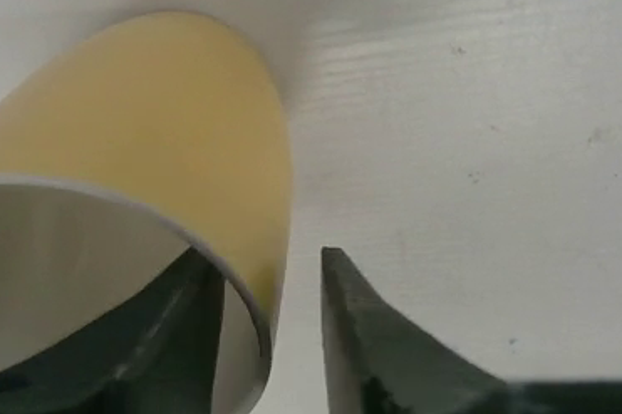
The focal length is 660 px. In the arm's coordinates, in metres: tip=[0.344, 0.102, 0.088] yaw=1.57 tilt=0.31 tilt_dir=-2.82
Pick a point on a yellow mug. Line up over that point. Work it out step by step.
Yellow mug: at (151, 109)
Where the gripper would land: (267, 259)
Offset right in the picture ≈ -0.023 m
Offset up in the picture ≈ 0.036 m
Picture right, in the arm's axes = (cos(yaw), sin(yaw)) = (cos(1.57), sin(1.57)) = (0.001, 1.000)
Picture up, in the arm's axes = (-sin(yaw), cos(yaw)) = (-1.000, 0.001)
Move = offset right × picture right + offset up × picture up = -0.023 × (0.001, 1.000) + 0.036 × (-1.000, 0.001) = (-0.036, -0.023) m
Target = tip + move = (0.344, 0.102) + (-0.036, -0.023) = (0.308, 0.079) m
Distance to move = √((-0.036)² + (-0.023)²) = 0.043 m
Lined up before the move (within 0.02 m)? 0.043 ≥ 0.02, so no
